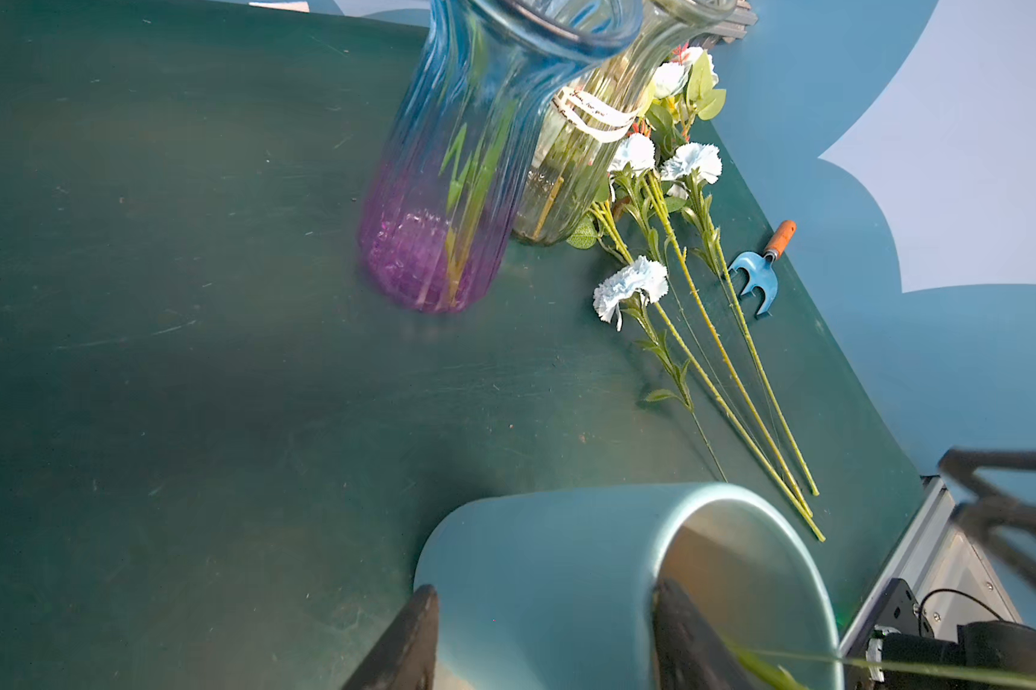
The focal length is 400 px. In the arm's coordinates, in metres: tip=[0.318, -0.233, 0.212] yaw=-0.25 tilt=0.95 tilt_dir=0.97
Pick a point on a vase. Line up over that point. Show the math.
Vase: pixel (511, 46)
Going straight down, the gripper lands at: (414, 557)
Offset right in the image ≈ -0.014 m, after correcting for the viewing angle (in raw pixels, the point is right of the landing spot)
Offset up in the image ≈ 0.178 m
Image right, in the arm's axes = (cos(yaw), sin(yaw)) = (cos(-0.25), sin(-0.25)) = (0.969, -0.247)
Image up, in the arm's axes = (-sin(yaw), cos(yaw)) = (0.247, 0.969)
Move = offset right × image right + offset up × image up = -0.014 × (0.969, -0.247) + 0.178 × (0.247, 0.969) = (0.030, 0.176) m
Goal = tip + move = (0.318, -0.233) + (0.030, 0.176) = (0.348, -0.057) m
Length of the move = √(0.030² + 0.176²) = 0.179 m
Lined up to begin with (within 0.02 m)? 0.179 ≥ 0.02, so no
